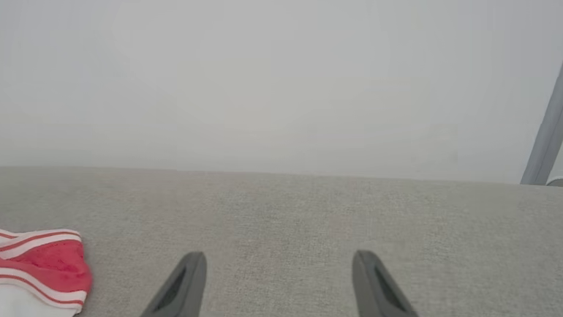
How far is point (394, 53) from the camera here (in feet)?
1.67

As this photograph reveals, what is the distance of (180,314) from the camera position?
81mm

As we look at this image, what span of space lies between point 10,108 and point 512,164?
0.83 m

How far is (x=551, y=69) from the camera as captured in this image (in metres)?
0.49

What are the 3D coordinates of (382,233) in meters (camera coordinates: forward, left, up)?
(0.319, -0.089, -0.067)

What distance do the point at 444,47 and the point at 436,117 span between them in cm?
9.7

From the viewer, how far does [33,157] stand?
26.27 inches

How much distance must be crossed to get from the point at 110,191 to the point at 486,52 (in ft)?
1.65

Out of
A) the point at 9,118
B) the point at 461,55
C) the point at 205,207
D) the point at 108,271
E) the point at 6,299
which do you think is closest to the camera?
the point at 6,299

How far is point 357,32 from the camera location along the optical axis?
50.4 centimetres

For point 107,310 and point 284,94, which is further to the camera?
point 284,94

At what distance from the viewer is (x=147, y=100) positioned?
587mm

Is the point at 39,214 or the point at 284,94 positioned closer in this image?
the point at 39,214

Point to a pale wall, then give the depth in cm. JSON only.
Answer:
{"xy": [242, 45], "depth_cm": 53.0}

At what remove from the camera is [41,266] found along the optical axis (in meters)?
0.27

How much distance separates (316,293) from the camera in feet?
0.85

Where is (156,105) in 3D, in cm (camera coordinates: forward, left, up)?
(58.8, 20.1, 8.4)

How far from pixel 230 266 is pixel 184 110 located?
1.182ft
